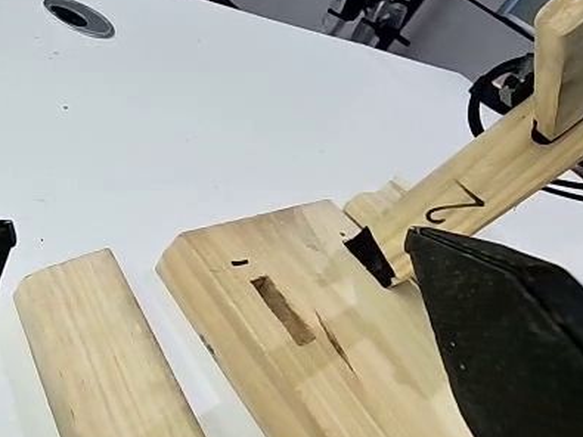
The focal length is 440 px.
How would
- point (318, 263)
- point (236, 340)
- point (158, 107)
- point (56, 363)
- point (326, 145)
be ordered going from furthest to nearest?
point (326, 145), point (158, 107), point (318, 263), point (236, 340), point (56, 363)

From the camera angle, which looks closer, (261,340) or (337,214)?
(261,340)

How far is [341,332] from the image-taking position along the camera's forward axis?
212 millimetres

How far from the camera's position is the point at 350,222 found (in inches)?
11.77

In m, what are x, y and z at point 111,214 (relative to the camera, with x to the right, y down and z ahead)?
(-0.091, -0.002, 0.215)

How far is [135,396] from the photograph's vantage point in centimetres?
13.3

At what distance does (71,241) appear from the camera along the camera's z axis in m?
0.189

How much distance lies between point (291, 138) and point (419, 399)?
10.27 inches

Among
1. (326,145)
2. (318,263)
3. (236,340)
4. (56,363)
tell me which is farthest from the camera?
(326,145)

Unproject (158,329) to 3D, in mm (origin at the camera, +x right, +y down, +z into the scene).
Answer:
(-56, 47, 185)

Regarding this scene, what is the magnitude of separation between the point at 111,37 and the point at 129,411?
322mm

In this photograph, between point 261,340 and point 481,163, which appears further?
point 481,163

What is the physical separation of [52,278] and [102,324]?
0.077ft

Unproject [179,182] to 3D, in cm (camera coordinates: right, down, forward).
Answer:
(-6.9, -2.2, 26.7)

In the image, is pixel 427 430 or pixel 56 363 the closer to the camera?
pixel 56 363

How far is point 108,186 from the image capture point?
0.751ft

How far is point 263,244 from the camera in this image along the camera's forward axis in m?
0.228

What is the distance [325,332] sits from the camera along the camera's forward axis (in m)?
0.206

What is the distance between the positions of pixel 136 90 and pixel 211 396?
0.232 metres

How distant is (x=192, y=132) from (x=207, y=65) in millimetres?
135

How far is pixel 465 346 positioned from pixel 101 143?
228 mm

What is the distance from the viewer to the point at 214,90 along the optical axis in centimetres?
39.4

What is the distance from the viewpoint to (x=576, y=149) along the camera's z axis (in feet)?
0.790
